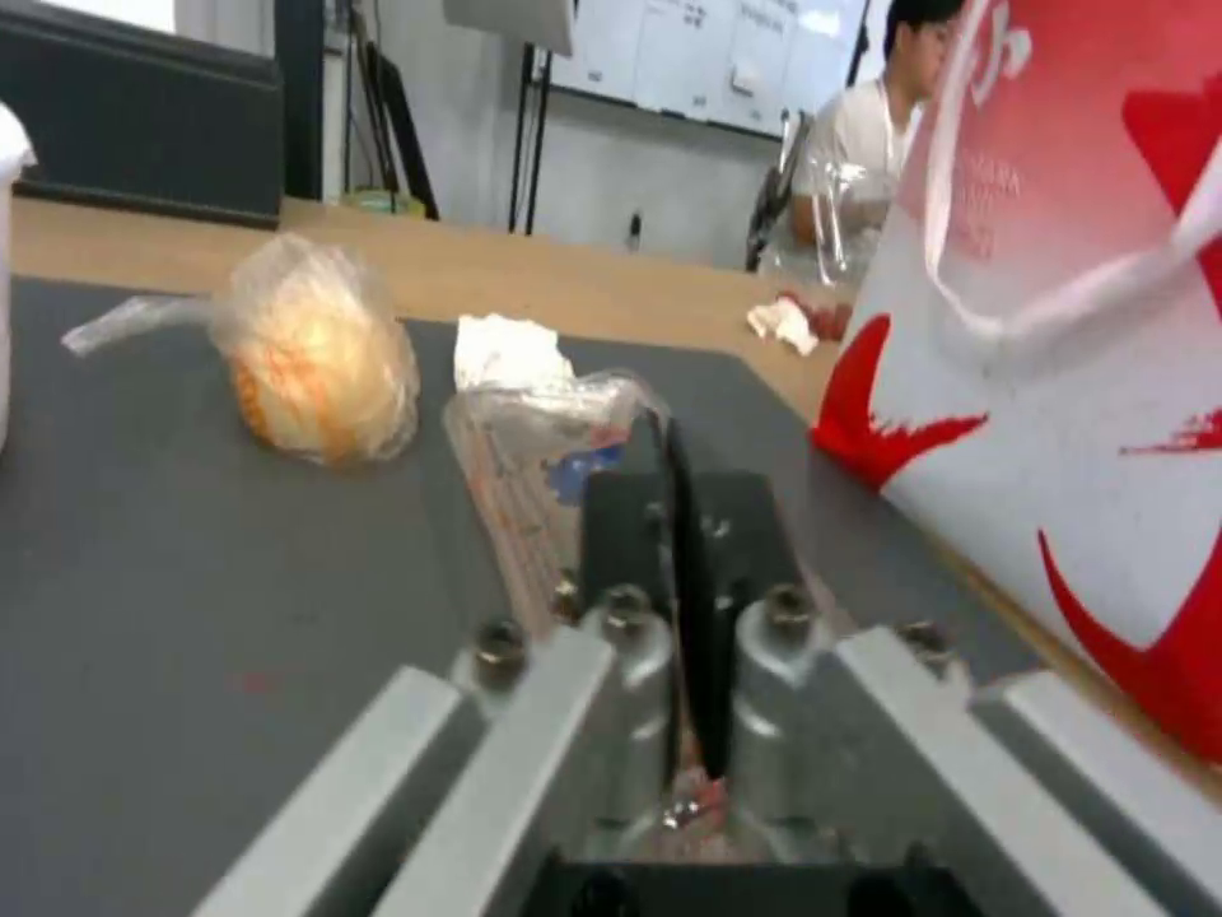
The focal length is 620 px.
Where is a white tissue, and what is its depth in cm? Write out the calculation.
Pixel: (498, 352)
Endpoints: (454, 353), (557, 348)
Apparent size = sqrt((557 - 454)**2 + (353 - 348)**2) = 103 px
Physical size ~ 6.3 cm
Distance = focal length * physical size / apparent size = 620 * 6.3 / 103 = 37.9 cm
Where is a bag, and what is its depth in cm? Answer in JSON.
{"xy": [1025, 392], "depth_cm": 28.8}
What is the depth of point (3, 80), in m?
0.429
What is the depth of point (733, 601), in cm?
10.0
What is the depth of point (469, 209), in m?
2.785
